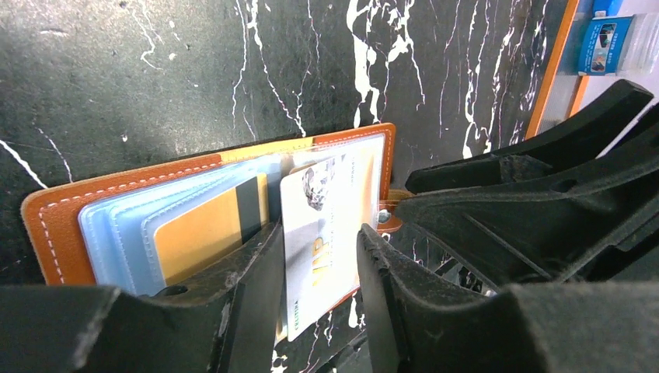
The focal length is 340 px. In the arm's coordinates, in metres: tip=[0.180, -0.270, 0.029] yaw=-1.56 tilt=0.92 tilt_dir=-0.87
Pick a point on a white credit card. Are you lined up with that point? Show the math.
White credit card: at (328, 197)
Going straight down, the gripper lands at: (312, 227)
Gap right in the image ≈ 0.010 m
Gap up in the image ≈ 0.011 m
Image right, in the arm's axes = (cos(yaw), sin(yaw)) = (cos(-1.56), sin(-1.56)) = (0.011, -1.000)
Image up, in the arm's axes = (-sin(yaw), cos(yaw)) = (1.000, 0.011)
Move = gap right × image right + gap up × image up = 0.010 × (0.011, -1.000) + 0.011 × (1.000, 0.011) = (0.011, -0.010) m
Goal = tip + move = (0.180, -0.270) + (0.011, -0.010) = (0.191, -0.280) m
Distance to move = √(0.011² + (-0.010)²) = 0.015 m
Lined up (within 0.02 m)? 0.015 < 0.02, so yes
